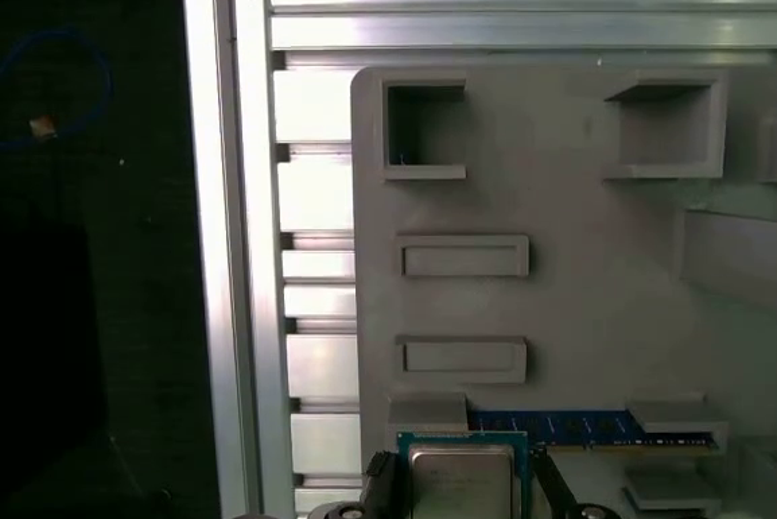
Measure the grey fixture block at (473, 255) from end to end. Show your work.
Actual span: about 5.6 cm
Edge pixels: (396, 255), (528, 255)
Apparent span = 528 - 396 = 132 px
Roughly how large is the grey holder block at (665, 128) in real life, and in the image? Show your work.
Actual span: about 3.8 cm
Edge pixels: (665, 72), (665, 177)
Apparent span = 177 - 72 = 105 px
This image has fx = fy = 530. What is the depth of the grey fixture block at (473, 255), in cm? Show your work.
Depth = focal length * actual span / apparent span = 530 * 5.6 / 132 = 22.5 cm
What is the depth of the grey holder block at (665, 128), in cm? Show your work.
Depth = focal length * actual span / apparent span = 530 * 3.8 / 105 = 19.2 cm
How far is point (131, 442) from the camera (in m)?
1.167
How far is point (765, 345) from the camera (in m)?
0.243
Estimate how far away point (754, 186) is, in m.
0.231
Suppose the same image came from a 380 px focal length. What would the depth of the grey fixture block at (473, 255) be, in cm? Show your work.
Depth = focal length * actual span / apparent span = 380 * 5.6 / 132 = 16.1 cm
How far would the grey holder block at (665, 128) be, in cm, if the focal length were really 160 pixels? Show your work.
Depth = focal length * actual span / apparent span = 160 * 3.8 / 105 = 5.8 cm
